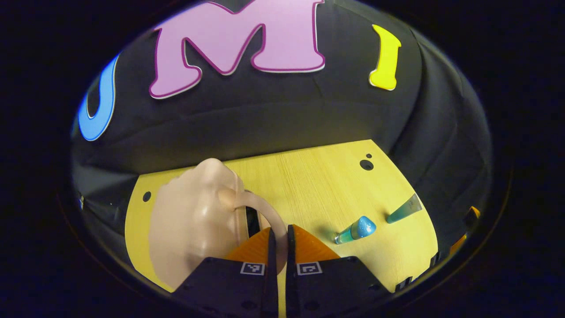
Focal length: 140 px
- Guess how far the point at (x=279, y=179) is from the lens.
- 17.4 inches.
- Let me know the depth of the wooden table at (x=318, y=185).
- 16.6 inches.
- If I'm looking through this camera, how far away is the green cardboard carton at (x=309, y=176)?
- No green cardboard carton visible.
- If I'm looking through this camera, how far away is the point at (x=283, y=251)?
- 3.9 inches.
